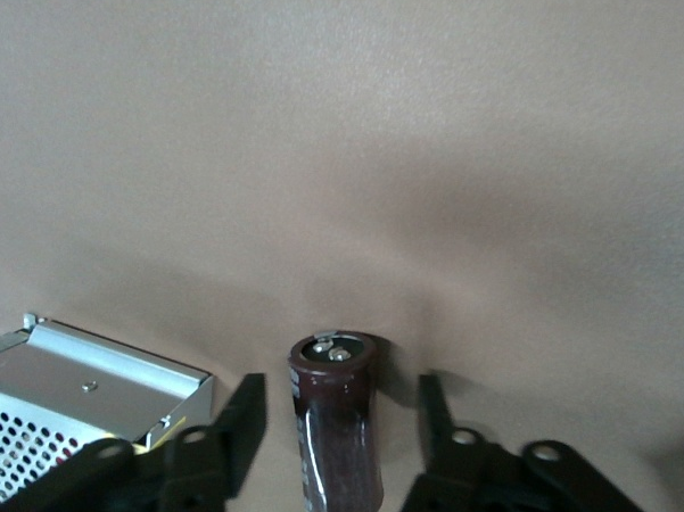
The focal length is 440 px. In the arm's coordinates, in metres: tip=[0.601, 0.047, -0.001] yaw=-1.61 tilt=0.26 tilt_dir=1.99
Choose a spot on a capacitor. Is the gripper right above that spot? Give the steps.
Capacitor: pixel (335, 422)
Going straight down, the gripper lands at: (340, 411)
Gap right in the picture ≈ 0.006 m
Gap up in the picture ≈ 0.013 m (measured parallel to the ground, though from here the point appears below the landing spot)
Picture right, in the arm's axes = (cos(yaw), sin(yaw)) = (cos(-1.61), sin(-1.61)) = (-0.039, -0.999)
Picture up, in the arm's axes = (-sin(yaw), cos(yaw)) = (0.999, -0.039)
Move = gap right × picture right + gap up × picture up = 0.006 × (-0.039, -0.999) + 0.013 × (0.999, -0.039) = (0.013, -0.007) m
Target = tip + move = (0.601, 0.047) + (0.013, -0.007) = (0.614, 0.040) m
Distance to move = √(0.013² + (-0.007)²) = 0.015 m
Lined up (within 0.02 m)? 0.015 < 0.02, so yes
